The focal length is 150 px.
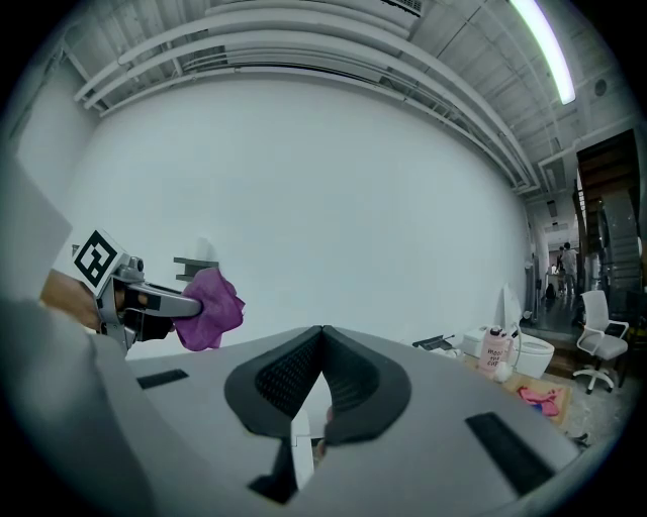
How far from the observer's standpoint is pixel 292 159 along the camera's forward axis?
0.65m

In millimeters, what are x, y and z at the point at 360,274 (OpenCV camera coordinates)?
(161, 81, 670)

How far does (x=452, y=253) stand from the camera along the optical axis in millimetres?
813

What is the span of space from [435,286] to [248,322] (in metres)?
0.98

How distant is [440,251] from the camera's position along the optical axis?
0.79 m

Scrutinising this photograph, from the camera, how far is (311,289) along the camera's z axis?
62.3 cm

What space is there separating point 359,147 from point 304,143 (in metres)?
0.30

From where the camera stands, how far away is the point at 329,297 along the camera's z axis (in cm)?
63.4

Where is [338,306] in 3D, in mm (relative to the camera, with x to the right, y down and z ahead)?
(59, 218, 638)

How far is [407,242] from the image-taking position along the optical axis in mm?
739

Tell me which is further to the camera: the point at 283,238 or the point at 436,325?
the point at 436,325

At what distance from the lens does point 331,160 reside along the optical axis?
0.69 metres

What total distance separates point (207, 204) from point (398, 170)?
1.02 metres

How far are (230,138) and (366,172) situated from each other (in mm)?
732

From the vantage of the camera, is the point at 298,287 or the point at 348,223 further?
the point at 348,223

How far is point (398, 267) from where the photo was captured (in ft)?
2.35

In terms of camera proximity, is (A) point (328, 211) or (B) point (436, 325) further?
(B) point (436, 325)
